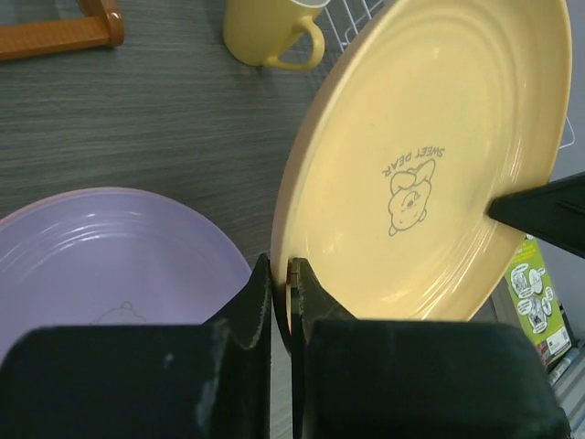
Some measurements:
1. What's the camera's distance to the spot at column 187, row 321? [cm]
around 27.5 centimeters
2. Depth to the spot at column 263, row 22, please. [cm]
around 31.5 centimeters
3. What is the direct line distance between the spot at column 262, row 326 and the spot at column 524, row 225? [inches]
around 8.0 inches
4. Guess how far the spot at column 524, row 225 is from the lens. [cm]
around 21.7 centimeters
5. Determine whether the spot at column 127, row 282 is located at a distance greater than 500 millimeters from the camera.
no
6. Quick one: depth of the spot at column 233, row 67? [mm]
around 368 millimeters
